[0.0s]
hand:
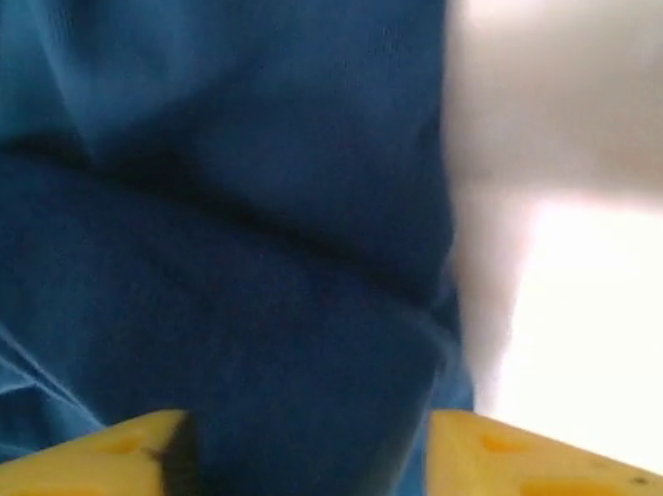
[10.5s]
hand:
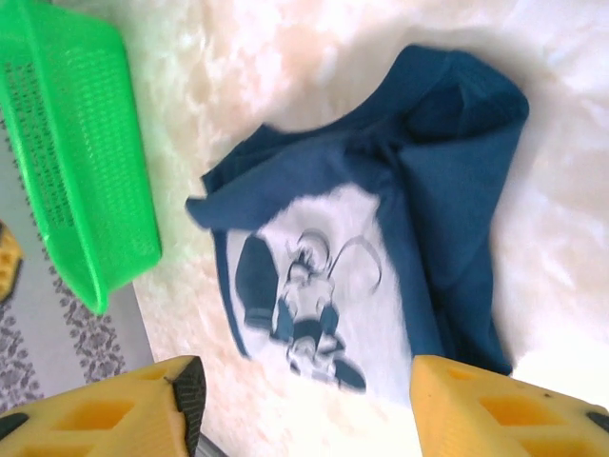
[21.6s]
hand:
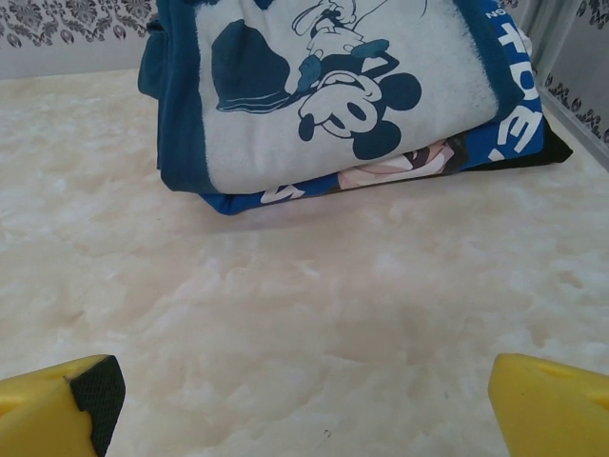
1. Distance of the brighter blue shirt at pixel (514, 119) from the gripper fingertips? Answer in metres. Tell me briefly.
It measures 0.244 m.
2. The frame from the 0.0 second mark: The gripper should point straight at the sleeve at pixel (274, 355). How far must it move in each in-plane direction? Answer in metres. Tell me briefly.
Roughly 0.006 m left and 0.003 m up.
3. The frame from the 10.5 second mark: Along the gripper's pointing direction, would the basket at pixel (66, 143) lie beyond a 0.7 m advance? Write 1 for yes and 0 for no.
0
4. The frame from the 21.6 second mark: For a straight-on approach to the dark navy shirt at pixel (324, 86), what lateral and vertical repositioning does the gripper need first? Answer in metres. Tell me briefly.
I'd say 0.012 m right and 0.054 m up.
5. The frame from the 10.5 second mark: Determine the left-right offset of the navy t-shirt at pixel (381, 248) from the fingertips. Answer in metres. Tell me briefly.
0.039 m right, approximately.
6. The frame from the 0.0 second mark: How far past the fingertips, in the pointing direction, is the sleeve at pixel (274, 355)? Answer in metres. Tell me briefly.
About 0.016 m, forward only.
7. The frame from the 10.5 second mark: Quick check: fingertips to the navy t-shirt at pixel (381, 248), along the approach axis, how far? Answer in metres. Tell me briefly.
0.102 m or so.
